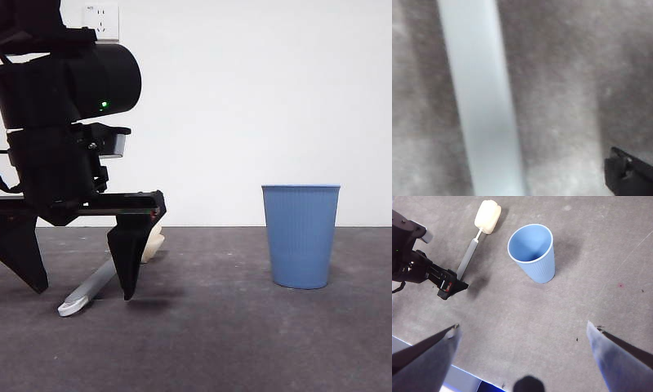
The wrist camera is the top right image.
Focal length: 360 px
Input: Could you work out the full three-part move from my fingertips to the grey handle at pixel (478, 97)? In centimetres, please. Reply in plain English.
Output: 0.3cm to the left, 2.6cm up and 0.1cm back in the gripper frame.
